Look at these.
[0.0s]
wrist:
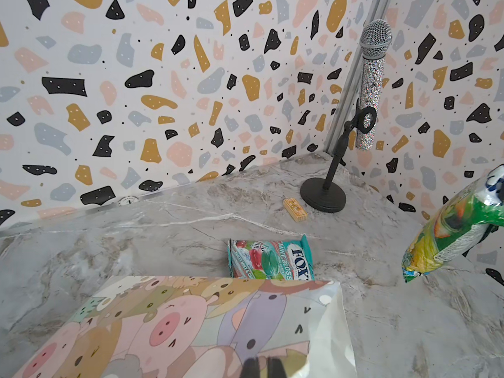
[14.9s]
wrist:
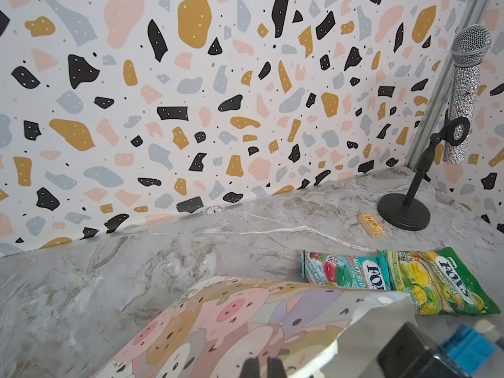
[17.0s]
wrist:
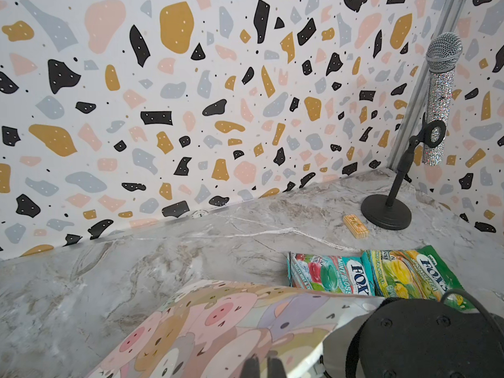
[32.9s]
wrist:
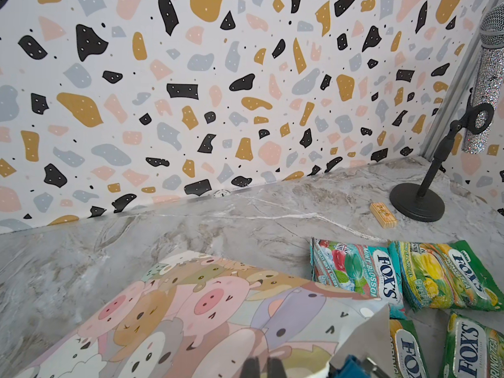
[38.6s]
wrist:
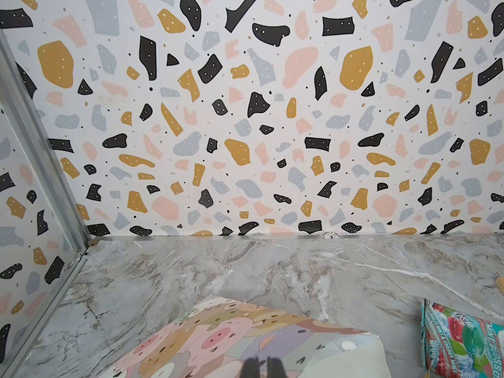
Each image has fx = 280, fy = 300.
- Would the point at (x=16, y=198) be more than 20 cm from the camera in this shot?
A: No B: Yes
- B
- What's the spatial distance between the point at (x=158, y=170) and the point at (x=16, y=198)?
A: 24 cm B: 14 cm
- A
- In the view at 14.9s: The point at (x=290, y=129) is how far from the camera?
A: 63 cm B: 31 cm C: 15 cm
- A
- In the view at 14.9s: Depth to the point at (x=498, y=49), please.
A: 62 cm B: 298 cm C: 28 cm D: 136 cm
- A
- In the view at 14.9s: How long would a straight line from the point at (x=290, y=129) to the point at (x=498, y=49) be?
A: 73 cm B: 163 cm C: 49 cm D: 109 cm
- C
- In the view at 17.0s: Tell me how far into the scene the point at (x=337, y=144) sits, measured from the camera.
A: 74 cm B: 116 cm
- A
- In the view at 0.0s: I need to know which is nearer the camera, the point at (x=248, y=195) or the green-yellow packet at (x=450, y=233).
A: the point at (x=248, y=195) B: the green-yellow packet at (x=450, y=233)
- B
